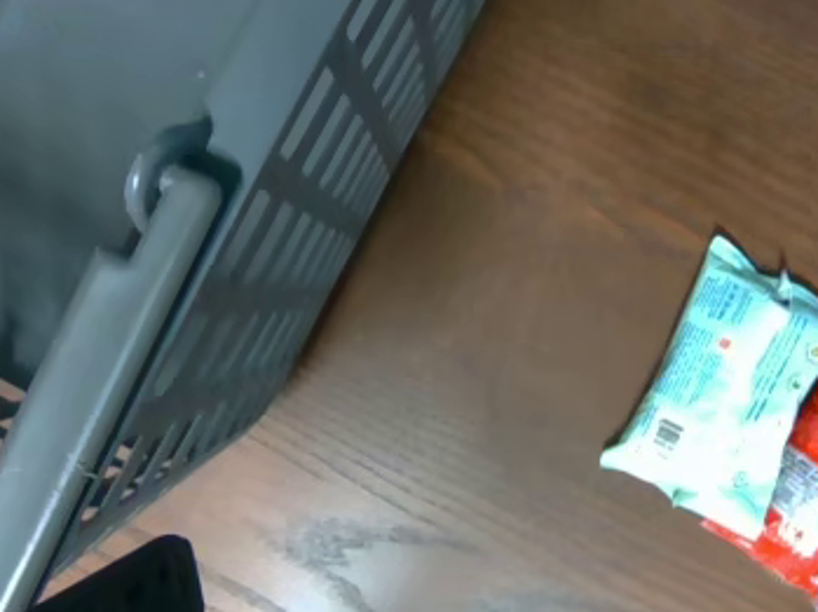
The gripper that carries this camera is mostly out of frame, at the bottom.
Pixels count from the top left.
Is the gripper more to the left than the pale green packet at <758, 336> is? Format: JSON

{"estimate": true}

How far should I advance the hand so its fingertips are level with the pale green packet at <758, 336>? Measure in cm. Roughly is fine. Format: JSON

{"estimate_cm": 26}

